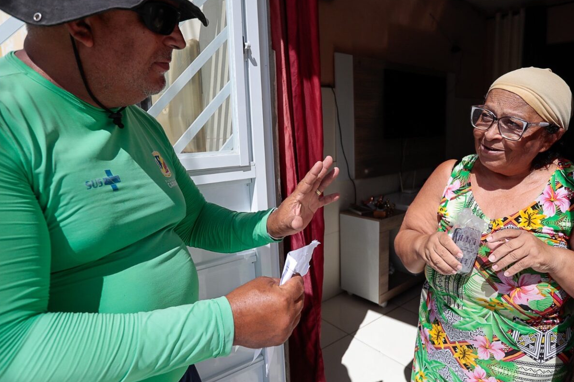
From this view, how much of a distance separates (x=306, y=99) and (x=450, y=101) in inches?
108

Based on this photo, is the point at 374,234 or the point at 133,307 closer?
the point at 133,307

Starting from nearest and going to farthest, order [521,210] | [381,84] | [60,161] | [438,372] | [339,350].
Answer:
[60,161], [521,210], [438,372], [339,350], [381,84]

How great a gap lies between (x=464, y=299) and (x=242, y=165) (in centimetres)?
89

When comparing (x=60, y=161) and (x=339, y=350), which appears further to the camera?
(x=339, y=350)

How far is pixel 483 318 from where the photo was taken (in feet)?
3.41

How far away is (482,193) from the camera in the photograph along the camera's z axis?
3.62 ft

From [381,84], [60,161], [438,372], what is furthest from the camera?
[381,84]

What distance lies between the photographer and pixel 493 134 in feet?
3.36

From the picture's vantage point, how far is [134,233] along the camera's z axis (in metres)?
0.65

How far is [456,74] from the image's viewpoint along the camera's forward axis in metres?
3.77

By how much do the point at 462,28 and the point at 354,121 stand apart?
2.05 m

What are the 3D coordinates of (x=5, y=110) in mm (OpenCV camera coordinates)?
(-400, -114, 522)

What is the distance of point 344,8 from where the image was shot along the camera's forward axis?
2.61 m

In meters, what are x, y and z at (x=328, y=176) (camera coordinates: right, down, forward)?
(0.12, -0.04, 0.99)

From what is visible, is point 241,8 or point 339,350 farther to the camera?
point 339,350

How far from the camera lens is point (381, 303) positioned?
8.93ft

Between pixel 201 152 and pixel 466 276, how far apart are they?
1002mm

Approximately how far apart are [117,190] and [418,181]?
329 cm

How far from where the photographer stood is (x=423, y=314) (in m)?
1.27

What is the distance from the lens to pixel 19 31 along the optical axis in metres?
1.08

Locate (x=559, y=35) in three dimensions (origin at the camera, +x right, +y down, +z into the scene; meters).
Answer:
(3.03, -1.72, 3.66)

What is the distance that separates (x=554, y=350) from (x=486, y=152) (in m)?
0.63
